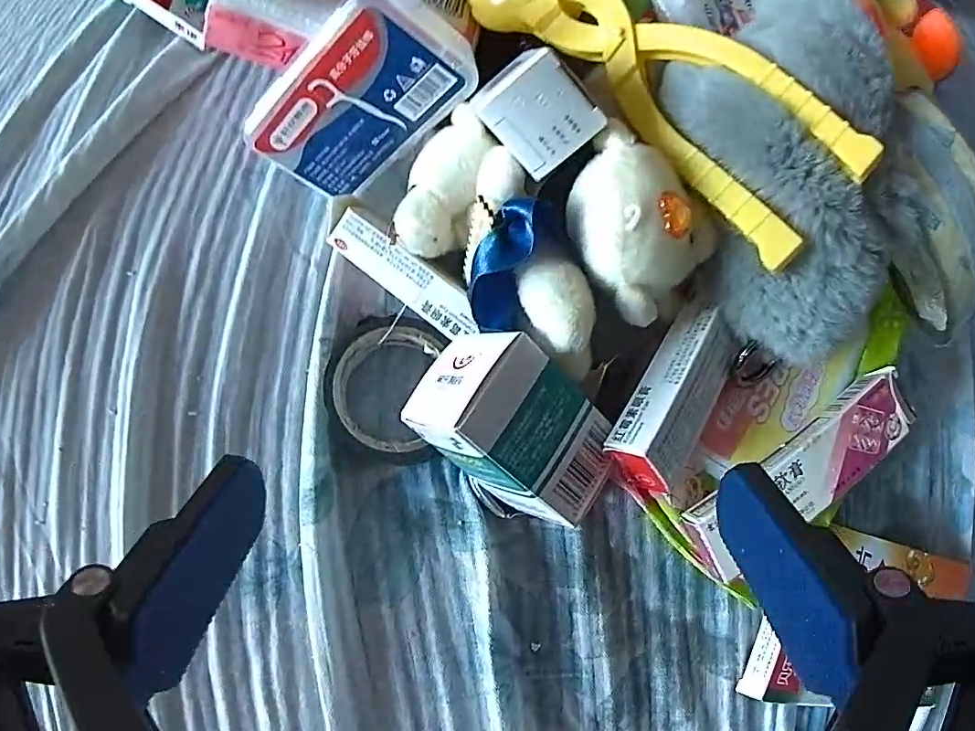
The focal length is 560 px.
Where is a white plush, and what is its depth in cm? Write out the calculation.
Position in the image: (635, 260)
Opposite edges: (585, 166), (681, 282)
Span in the image = √((681 − 585)² + (282 − 166)²) = 151 px
True span ≈ 4.6 cm
Depth = focal length × true span / span in the image = 560 × 4.6 / 151 = 17.1 cm
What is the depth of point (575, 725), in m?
0.179
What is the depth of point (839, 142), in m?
0.139
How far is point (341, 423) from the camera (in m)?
0.210
